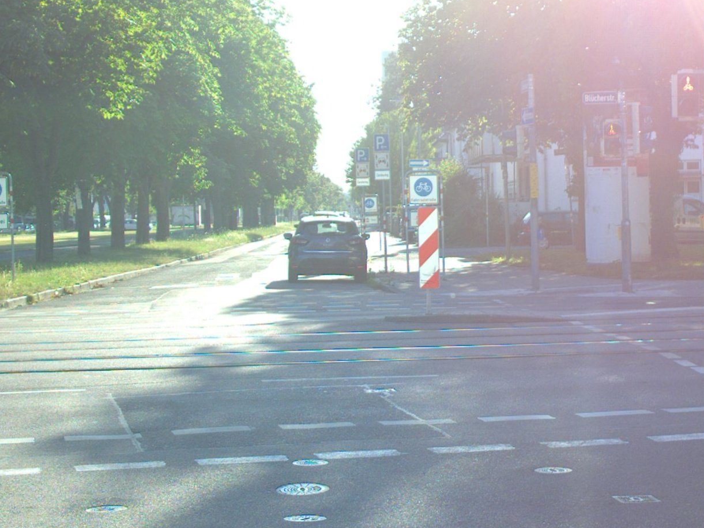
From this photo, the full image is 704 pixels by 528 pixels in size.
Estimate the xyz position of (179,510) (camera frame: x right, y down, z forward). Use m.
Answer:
(-0.88, 1.24, 10.06)

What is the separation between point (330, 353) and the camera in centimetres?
1931

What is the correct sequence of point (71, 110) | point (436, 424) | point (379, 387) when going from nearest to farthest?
point (436, 424) < point (379, 387) < point (71, 110)

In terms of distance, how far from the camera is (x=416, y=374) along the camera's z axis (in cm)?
1668

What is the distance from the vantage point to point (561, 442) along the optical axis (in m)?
12.2

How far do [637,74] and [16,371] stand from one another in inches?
941

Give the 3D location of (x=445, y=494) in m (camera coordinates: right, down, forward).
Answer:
(0.49, 1.21, 10.44)

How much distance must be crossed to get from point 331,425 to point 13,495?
124 inches

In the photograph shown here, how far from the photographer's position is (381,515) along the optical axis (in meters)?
9.93

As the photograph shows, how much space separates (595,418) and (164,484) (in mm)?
3812

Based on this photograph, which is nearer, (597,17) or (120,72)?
(597,17)

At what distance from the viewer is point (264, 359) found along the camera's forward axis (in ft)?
61.1

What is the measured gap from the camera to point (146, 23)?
53.8 m

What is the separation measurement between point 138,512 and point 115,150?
207 feet

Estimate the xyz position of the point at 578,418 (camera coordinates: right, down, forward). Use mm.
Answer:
(1563, 1062, 13598)

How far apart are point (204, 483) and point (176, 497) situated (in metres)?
0.40

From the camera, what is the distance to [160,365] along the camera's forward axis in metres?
18.3

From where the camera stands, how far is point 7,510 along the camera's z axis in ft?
33.5

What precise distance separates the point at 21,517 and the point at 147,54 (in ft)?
147

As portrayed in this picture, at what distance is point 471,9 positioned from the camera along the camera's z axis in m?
48.1

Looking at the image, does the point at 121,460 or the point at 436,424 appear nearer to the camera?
the point at 121,460

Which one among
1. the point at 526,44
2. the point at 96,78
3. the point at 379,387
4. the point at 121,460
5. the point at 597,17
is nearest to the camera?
the point at 121,460

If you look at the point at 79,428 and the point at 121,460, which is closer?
the point at 121,460
